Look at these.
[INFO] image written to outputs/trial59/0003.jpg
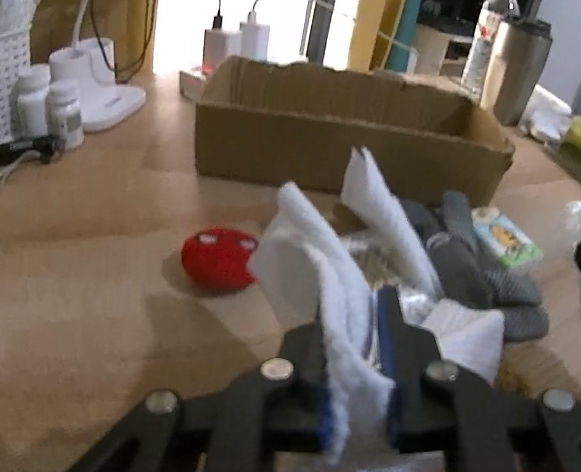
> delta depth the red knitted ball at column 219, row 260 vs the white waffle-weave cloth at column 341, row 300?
10.3 cm
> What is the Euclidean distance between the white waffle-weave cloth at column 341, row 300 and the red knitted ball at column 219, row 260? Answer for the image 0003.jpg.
11.7 cm
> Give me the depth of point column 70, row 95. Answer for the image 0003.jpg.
28.8 cm
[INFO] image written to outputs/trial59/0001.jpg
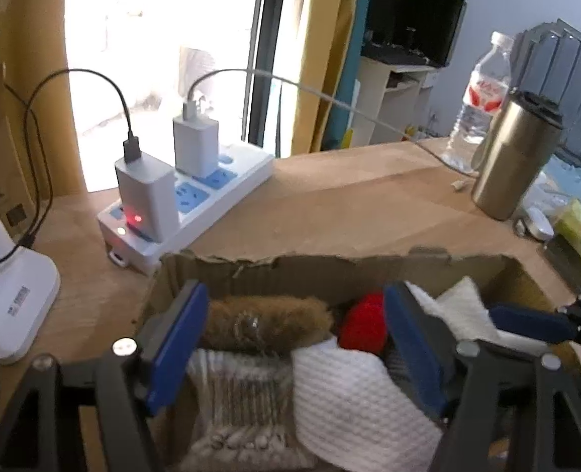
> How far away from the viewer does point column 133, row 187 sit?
19.1 cm
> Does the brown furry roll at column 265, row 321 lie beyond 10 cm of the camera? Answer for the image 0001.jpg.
yes
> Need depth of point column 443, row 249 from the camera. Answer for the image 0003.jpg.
22.5 cm
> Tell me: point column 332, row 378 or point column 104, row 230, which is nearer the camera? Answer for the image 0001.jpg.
point column 332, row 378
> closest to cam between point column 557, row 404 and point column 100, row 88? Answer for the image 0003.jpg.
point column 557, row 404
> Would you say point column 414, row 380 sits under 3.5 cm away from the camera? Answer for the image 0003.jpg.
no
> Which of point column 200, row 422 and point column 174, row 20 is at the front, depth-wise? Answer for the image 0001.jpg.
point column 200, row 422
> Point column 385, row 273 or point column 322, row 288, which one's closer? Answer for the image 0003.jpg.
point column 322, row 288
